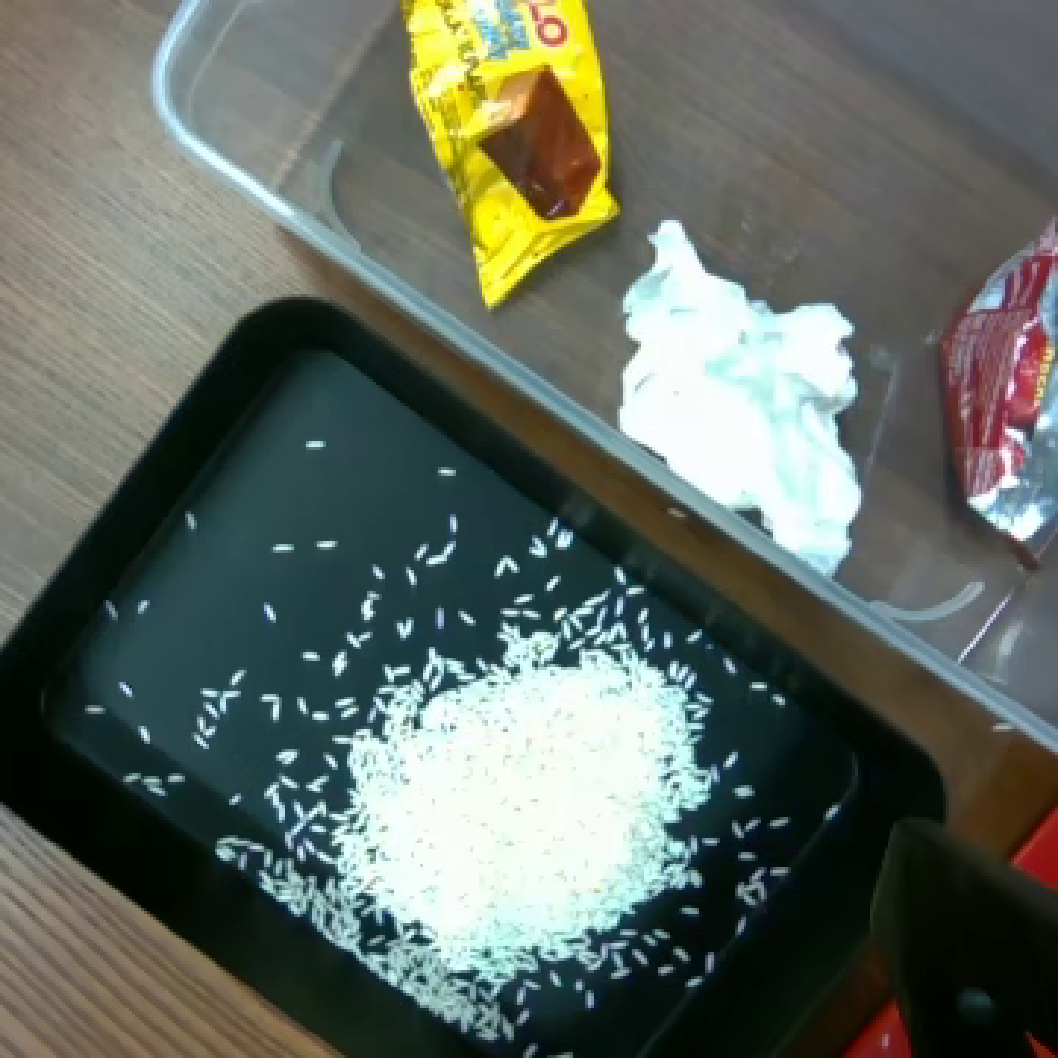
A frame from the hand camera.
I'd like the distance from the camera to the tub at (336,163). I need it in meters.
The distance from the camera to the tub at (336,163) is 0.328 meters.

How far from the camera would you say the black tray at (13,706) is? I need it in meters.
Along the camera's viewing axis, the black tray at (13,706) is 0.329 meters out.

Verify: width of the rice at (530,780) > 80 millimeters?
yes

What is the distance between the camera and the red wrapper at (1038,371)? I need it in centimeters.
The estimated depth of the red wrapper at (1038,371) from the camera is 27.8 centimeters.

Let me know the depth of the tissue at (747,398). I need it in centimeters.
The estimated depth of the tissue at (747,398) from the camera is 29.3 centimeters.

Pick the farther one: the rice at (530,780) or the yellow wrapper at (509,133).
Depth comparison of the rice at (530,780) and the yellow wrapper at (509,133): the farther is the rice.

